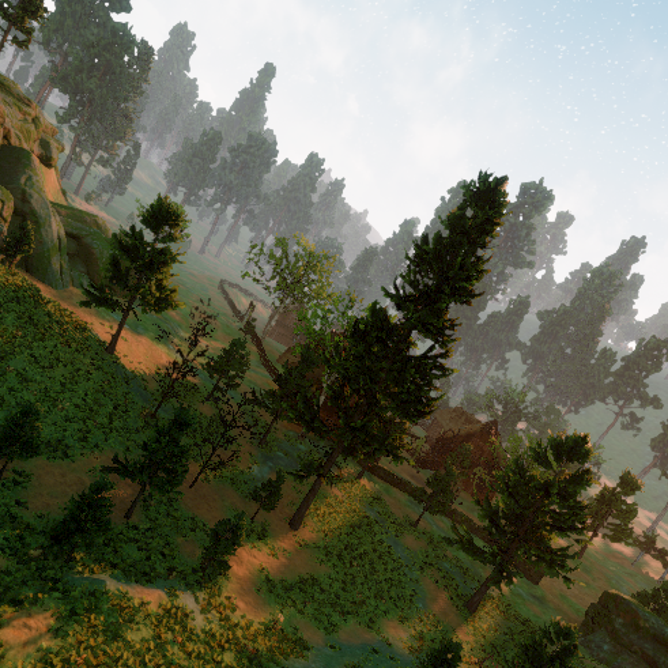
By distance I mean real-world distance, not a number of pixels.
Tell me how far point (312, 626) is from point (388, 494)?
1849 cm

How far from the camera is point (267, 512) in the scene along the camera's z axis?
93.1 ft

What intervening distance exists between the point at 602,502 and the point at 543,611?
741 inches

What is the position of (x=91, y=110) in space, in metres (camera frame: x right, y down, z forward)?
(-42.66, -38.91, 77.72)

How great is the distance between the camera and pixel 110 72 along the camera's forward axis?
251 ft

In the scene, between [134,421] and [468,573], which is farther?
[468,573]

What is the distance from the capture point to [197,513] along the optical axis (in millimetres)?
24119

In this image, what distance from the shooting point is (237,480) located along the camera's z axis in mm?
29235

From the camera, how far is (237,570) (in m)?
22.1

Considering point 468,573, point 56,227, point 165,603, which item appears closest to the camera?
point 165,603

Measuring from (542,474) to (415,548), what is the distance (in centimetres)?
2019

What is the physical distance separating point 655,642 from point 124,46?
334 feet

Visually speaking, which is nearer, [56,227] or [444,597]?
[444,597]

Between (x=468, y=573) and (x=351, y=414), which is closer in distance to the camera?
(x=351, y=414)

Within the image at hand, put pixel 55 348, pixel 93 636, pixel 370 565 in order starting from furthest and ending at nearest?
pixel 370 565, pixel 55 348, pixel 93 636

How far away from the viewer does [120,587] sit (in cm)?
1545

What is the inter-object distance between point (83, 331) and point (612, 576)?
59503 mm

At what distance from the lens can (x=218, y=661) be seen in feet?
50.5

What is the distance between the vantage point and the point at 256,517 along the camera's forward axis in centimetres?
2729

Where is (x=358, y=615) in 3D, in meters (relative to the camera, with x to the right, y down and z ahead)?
(1.38, 16.14, 24.07)

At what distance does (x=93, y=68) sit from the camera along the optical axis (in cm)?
7537

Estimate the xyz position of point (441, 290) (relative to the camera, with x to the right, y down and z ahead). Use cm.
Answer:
(572, -224, 2357)

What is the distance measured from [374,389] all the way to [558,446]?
495 inches
